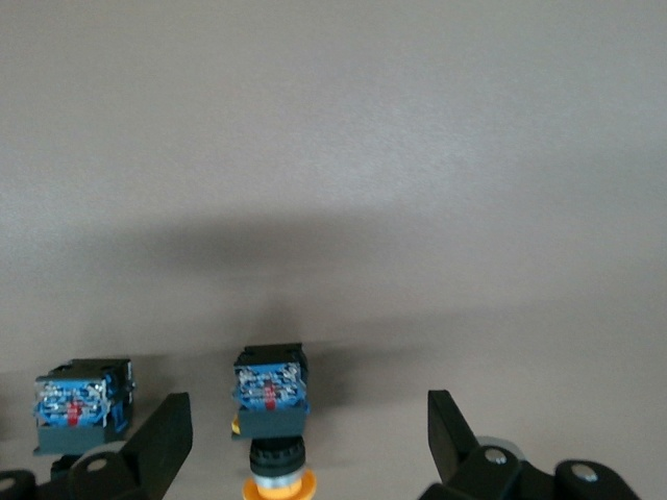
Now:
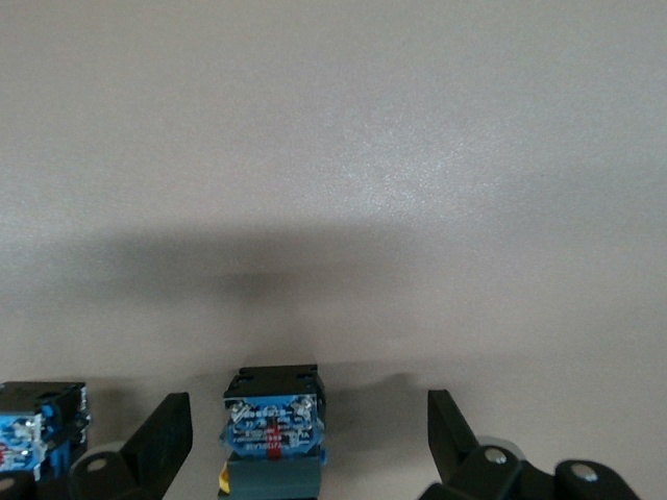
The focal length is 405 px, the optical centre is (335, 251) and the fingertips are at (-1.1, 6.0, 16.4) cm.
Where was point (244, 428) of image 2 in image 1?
[248, 388]
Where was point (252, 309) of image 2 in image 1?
[257, 292]
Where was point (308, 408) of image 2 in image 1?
[294, 373]
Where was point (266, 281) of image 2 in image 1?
[268, 269]
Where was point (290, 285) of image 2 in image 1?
[290, 270]
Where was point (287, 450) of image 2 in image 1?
[279, 403]
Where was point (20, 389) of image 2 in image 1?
[84, 364]
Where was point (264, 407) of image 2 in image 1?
[262, 373]
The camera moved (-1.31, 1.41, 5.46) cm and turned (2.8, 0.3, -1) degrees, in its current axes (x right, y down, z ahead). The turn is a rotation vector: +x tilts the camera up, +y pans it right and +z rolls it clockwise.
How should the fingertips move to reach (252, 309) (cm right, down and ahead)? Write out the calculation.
Same point in image 1: (257, 292)
Lens distortion: small
Corrected for the turn = (257, 292) rotated by (-2.8, -0.3, 1) degrees = (253, 311)
Disparity in y = 311 − 309 = 2 px, too small to triangulate
Depth by eye ≈ 16.6 cm
Right of the camera = (x − centre x) × depth / focal length = (252 − 335) × 16.6 / 405 = -3.4 cm
Down from the camera = (y − centre y) × depth / focal length = (309 − 251) × 16.6 / 405 = 2.4 cm
From the fingertips = (right, down, depth) − fingertips = (-3.4, 2.4, 16.6) − (-1.1, 6.0, 16.4) = (-2.3, -3.6, 0.2) cm
Between the fingers? no
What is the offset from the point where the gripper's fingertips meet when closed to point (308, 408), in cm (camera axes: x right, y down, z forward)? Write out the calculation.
Same point in image 1: (294, 373)
Lens distortion: small
Corrected for the turn = (294, 373) rotated by (-2.8, -0.3, 1) degrees = (289, 394)
Disparity in x = 289 − 308 = -19 px
Pixels from centre = 289 − 335 = -46 px
Depth = (focal length × move right − pixels from centre × move ahead) / disparity = (405 × (-1.31) − (-46) × 5.46) / (-19) = (-530.55 − (-251.16)) / (-19) = -279.39 / (-19) = 14.7 cm
Right of the camera = (x − centre x) × depth / focal length = (308 − 335) × 14.7 / 405 = -1.0 cm
Down from the camera = (y − centre y) × depth / focal length = (408 − 251) × 14.7 / 405 = 5.7 cm
From the fingertips = (right, down, depth) − fingertips = (-1.0, 5.7, 14.7) − (-1.1, 6.0, 16.4) = (0.1, -0.3, -1.7) cm
Between the fingers? yes
